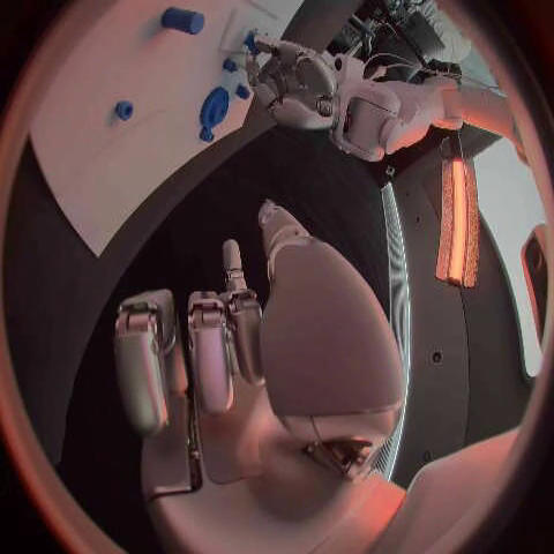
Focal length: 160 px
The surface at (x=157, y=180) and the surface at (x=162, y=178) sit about 0.01 metres from each other.
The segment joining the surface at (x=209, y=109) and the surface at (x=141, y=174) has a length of 0.13 metres.
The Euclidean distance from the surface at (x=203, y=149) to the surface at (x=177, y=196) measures 0.10 metres.
